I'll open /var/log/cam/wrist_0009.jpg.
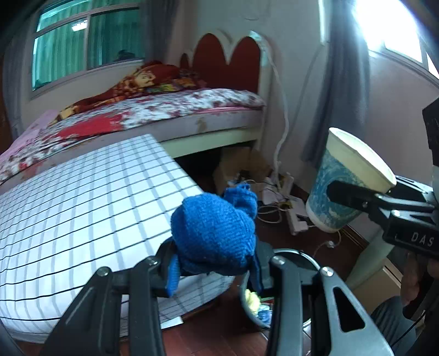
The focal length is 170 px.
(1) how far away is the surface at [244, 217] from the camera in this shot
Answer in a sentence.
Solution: I'd estimate 9.3 cm.
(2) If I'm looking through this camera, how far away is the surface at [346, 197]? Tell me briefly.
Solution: 9.2 cm from the camera.
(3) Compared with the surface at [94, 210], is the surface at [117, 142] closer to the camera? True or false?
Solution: false
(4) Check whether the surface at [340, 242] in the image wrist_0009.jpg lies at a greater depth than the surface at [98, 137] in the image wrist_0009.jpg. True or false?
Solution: true
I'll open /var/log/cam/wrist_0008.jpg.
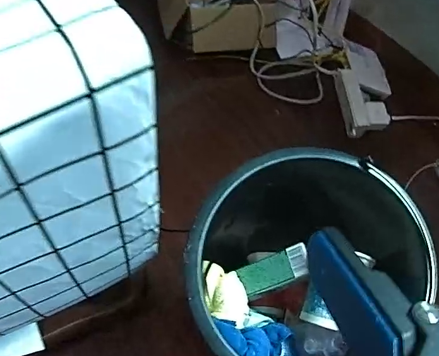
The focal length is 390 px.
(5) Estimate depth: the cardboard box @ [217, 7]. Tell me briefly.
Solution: Somewhere near 74.9 cm.
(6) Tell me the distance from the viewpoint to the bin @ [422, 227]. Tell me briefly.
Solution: Approximately 34.8 cm.
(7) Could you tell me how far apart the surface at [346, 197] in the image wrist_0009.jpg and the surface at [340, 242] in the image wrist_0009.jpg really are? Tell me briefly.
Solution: ~86.4 cm
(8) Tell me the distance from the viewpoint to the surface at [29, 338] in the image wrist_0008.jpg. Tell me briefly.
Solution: Roughly 37.4 cm from the viewpoint.
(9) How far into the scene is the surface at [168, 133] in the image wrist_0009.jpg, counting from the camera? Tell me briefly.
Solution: Roughly 69.5 cm from the viewpoint.
